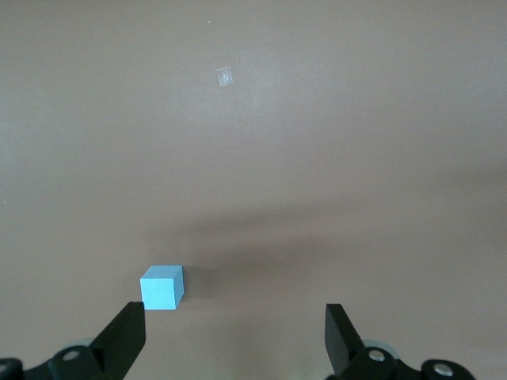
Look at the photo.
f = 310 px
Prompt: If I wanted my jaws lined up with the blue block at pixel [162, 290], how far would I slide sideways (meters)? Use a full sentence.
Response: Measured left/right from the fingertips, the blue block at pixel [162, 290] sits 0.153m left.

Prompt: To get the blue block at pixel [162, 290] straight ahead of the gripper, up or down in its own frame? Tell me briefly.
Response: It's down.

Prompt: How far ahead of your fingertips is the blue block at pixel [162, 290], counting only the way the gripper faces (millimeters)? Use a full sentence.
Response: The forward distance from the fingertips along the approach axis to the blue block at pixel [162, 290] is 358mm.

